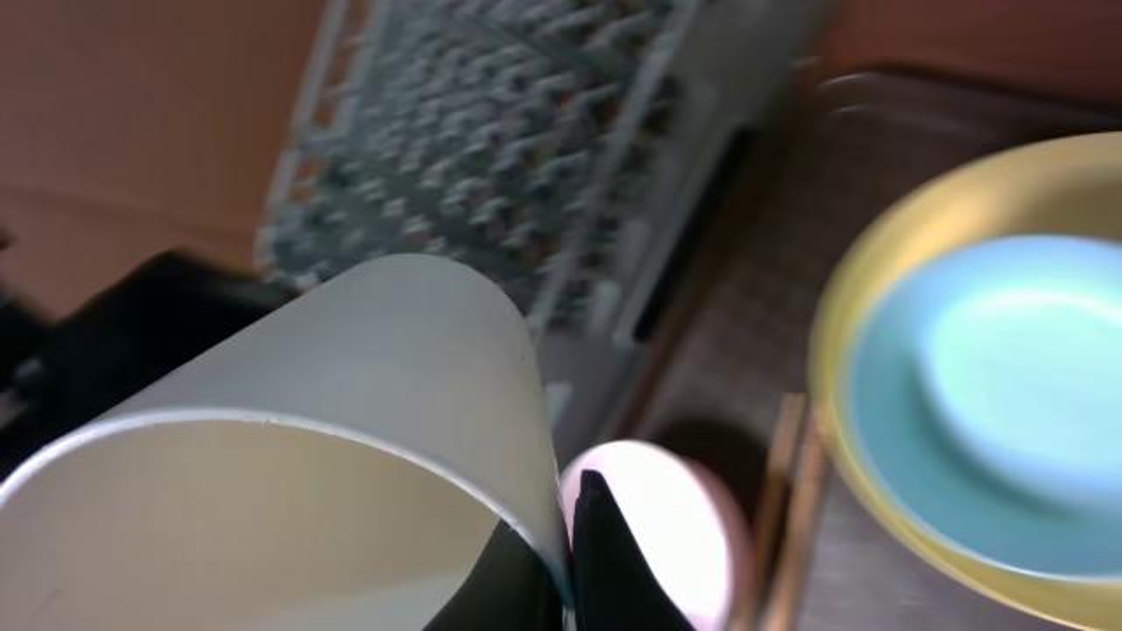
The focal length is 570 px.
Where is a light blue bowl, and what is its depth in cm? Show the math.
Position in the image: (984, 404)
Opposite edges: (983, 244), (983, 558)
Apparent size = 558 − 244 = 314 px
True size ≈ 12.2 cm
Distance from the camera = focal length × true size ÷ apparent size = 570 × 12.2 ÷ 314 = 22.1 cm
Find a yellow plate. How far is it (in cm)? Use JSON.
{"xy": [1042, 190], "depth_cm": 23.4}
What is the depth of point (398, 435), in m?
0.06
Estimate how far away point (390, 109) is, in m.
0.58
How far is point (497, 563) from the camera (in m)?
0.07
